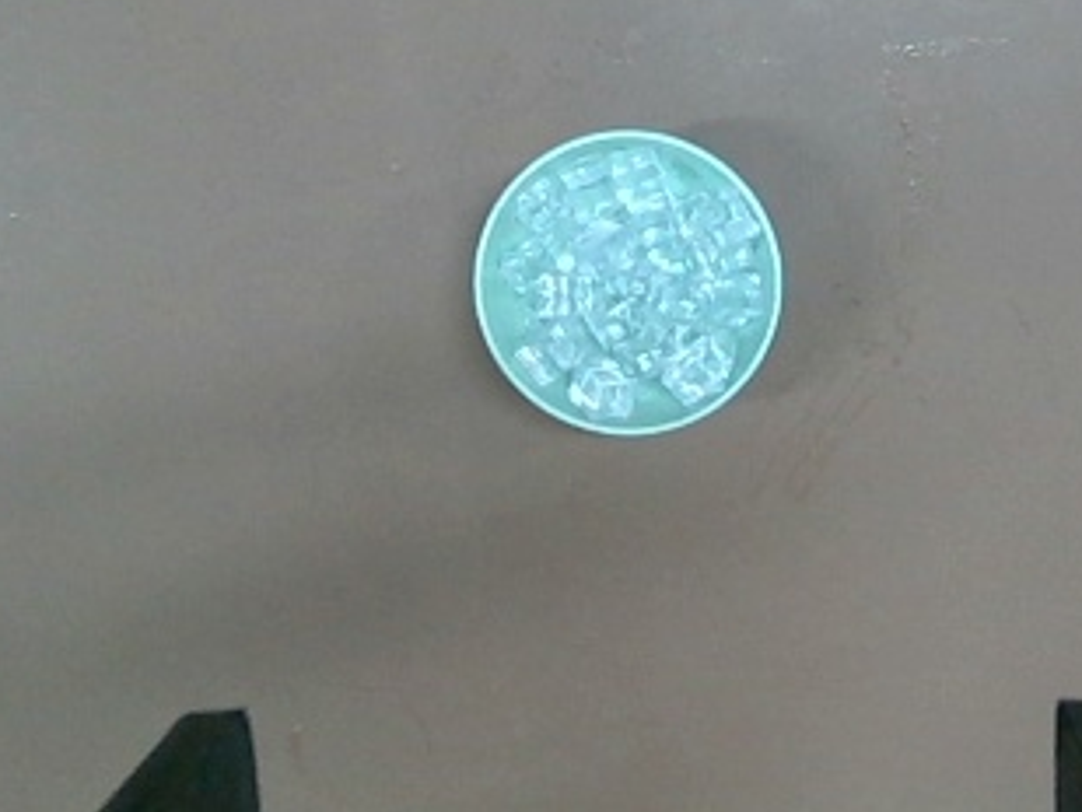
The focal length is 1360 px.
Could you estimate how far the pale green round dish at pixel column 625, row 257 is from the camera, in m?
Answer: About 0.608 m
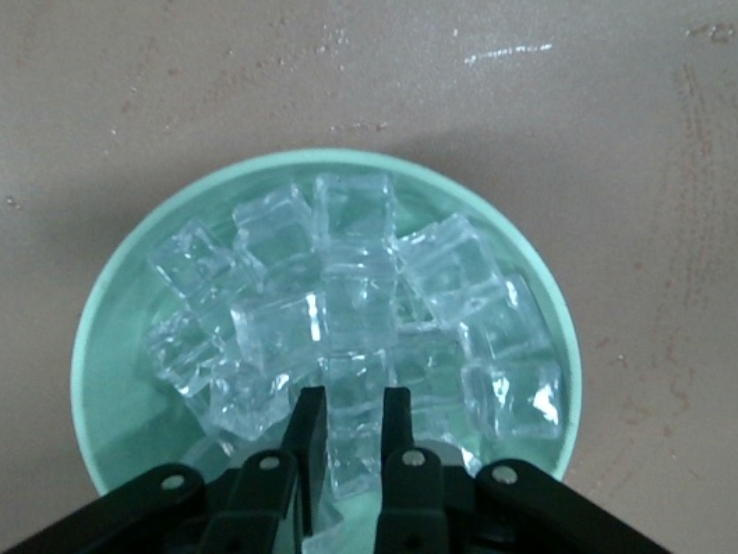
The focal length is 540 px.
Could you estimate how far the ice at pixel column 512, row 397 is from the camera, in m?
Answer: About 0.157 m
